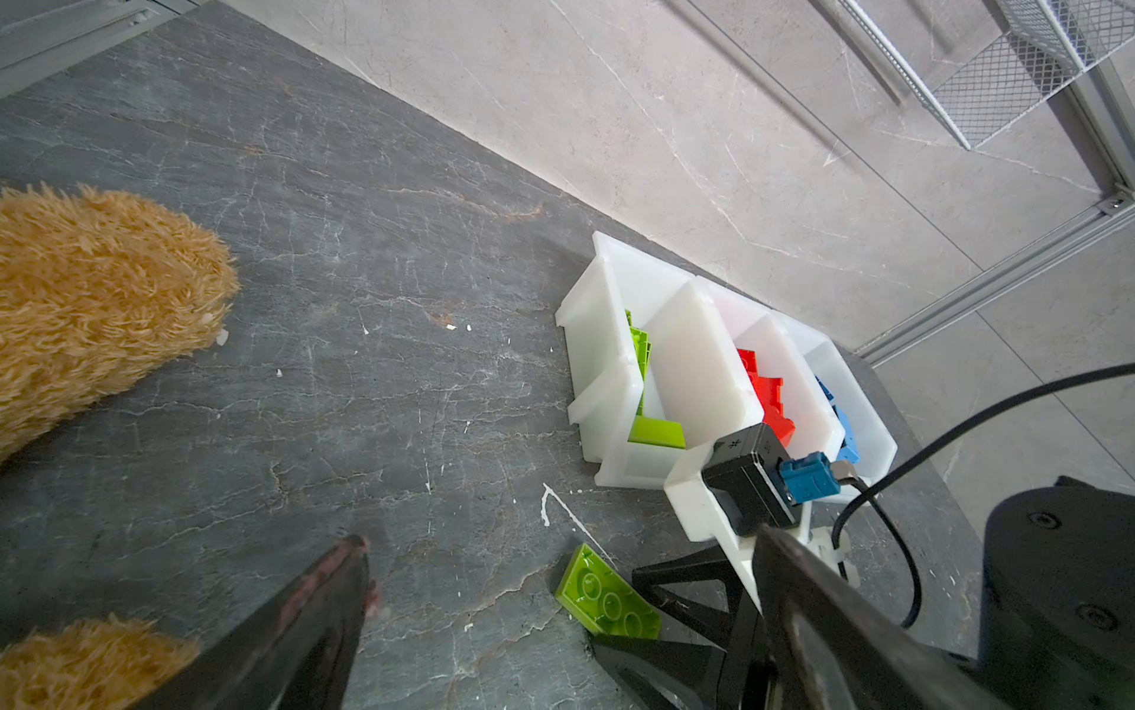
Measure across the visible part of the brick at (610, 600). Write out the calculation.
Real span ≈ 3.4 cm
Opposite edges: (584, 627), (627, 583)
Apparent span = √((627 − 584)² + (627 − 583)²) = 62 px
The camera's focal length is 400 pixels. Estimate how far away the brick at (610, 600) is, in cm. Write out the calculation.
Depth = focal length × real span / apparent span = 400 × 3.4 / 62 = 21.9 cm
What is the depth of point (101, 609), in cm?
14.4
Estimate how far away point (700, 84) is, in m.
0.475
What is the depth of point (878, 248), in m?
0.663
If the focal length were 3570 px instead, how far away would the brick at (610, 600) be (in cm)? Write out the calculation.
Depth = focal length × real span / apparent span = 3570 × 3.4 / 62 = 195.8 cm
